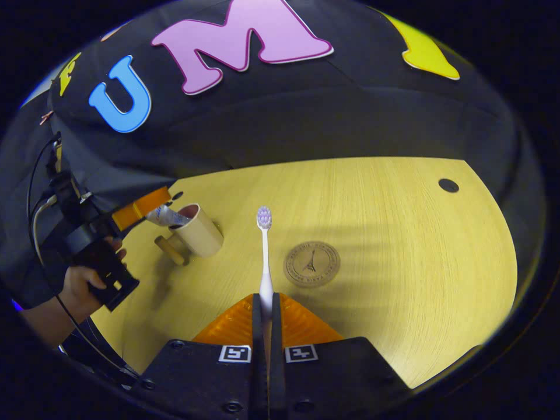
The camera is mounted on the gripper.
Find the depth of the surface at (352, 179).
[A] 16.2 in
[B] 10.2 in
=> A
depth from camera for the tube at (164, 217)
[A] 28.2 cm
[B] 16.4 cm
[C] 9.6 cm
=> A
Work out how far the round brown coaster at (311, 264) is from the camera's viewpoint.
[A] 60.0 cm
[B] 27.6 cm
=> B
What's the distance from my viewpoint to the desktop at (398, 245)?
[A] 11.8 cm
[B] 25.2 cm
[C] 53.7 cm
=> B
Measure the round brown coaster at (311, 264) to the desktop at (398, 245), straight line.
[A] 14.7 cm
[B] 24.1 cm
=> A
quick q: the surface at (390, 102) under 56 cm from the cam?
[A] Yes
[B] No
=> A
